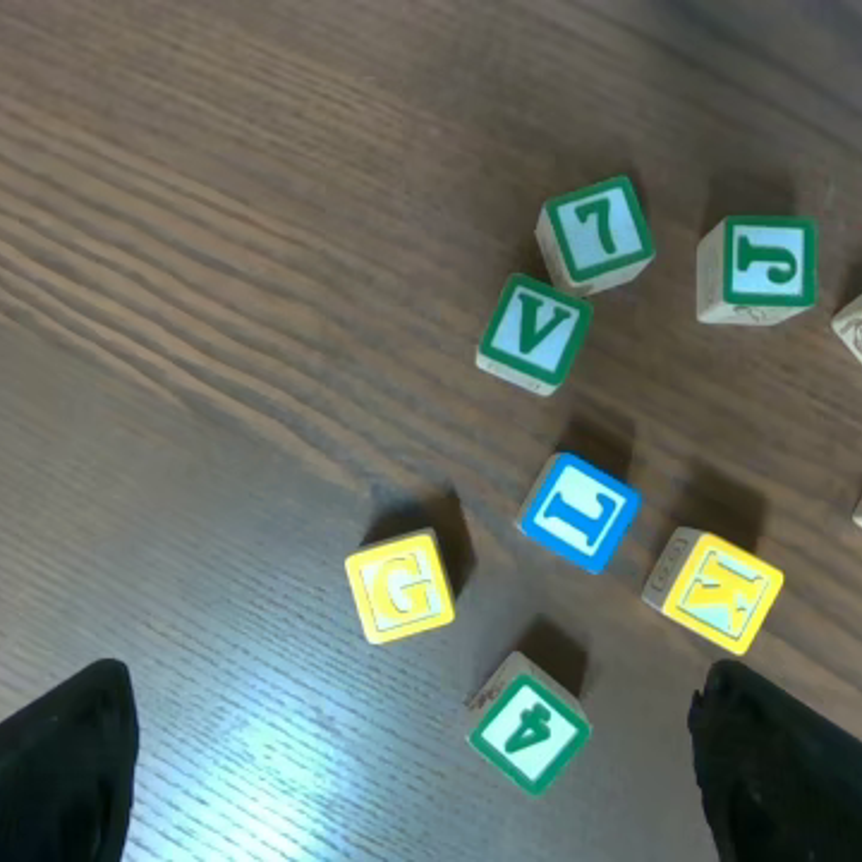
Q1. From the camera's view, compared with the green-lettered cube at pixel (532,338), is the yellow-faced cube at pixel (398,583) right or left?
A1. left

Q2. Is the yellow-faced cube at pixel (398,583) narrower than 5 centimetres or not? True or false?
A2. true

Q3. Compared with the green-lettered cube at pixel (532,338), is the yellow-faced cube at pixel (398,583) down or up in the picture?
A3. down

